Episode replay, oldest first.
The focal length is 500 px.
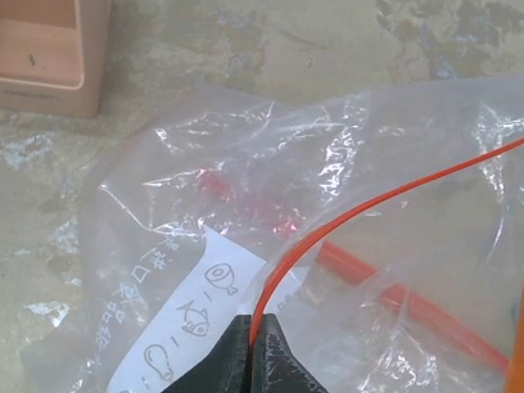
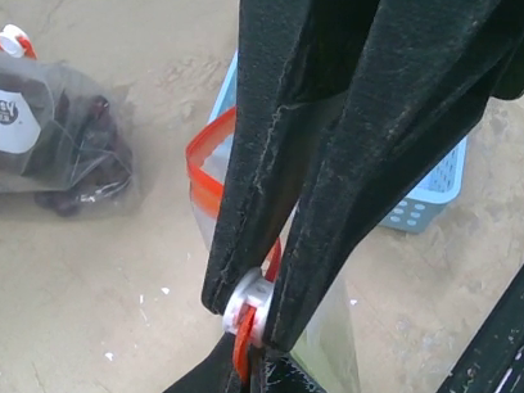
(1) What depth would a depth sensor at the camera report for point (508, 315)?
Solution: Somewhere near 16.2 inches.
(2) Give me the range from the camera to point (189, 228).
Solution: 18.4 inches.
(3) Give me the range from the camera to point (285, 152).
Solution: I'd say 3.4 inches.
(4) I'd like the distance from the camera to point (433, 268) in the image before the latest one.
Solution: Estimated at 13.3 inches.
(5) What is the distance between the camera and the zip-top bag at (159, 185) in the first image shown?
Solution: The depth is 13.0 inches.
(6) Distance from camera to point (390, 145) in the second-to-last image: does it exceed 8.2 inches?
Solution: yes
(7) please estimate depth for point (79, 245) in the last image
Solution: Close to 18.3 inches.
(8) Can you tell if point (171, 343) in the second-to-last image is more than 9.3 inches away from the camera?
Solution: yes
